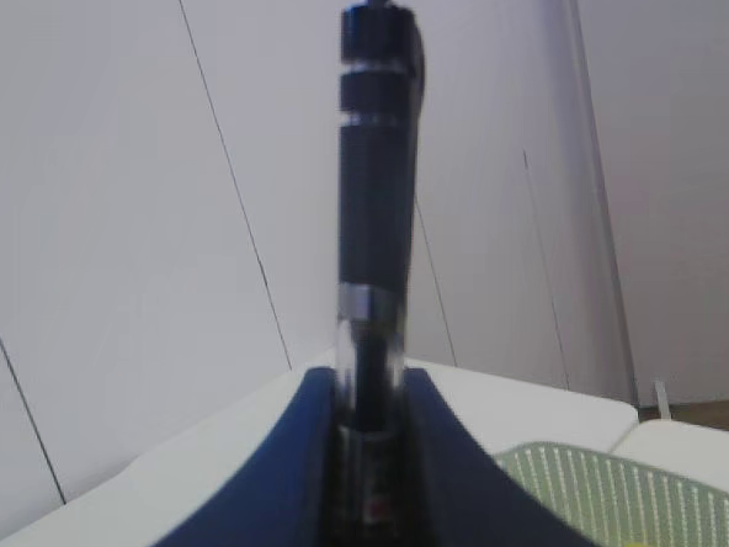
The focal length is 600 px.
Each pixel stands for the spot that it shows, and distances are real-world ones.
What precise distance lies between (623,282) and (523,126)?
56.6 cm

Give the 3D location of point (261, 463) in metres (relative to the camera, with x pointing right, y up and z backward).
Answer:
(-0.014, -0.026, -0.085)

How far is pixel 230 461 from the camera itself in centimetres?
83.5

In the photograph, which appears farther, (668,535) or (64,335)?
(64,335)

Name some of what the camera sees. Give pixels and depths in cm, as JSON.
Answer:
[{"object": "basket", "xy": [601, 488], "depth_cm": 50.6}, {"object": "black pen", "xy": [376, 224], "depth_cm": 8.4}]

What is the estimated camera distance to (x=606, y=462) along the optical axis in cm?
49.8

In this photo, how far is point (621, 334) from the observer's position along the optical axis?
176.9 cm

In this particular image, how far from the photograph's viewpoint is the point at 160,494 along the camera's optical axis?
0.80 meters

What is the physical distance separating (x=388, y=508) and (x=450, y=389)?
79.3 cm

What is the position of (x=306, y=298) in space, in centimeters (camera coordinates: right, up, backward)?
(-10.6, -4.6, -109.7)

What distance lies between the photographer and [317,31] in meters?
1.08

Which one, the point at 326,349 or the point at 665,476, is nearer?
the point at 665,476

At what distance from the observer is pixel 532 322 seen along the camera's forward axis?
1.52m

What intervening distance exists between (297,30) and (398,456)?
1066mm

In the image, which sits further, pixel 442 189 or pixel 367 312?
pixel 442 189

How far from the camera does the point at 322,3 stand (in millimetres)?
1078

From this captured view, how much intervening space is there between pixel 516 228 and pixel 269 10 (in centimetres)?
76.9

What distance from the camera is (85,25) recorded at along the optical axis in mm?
838
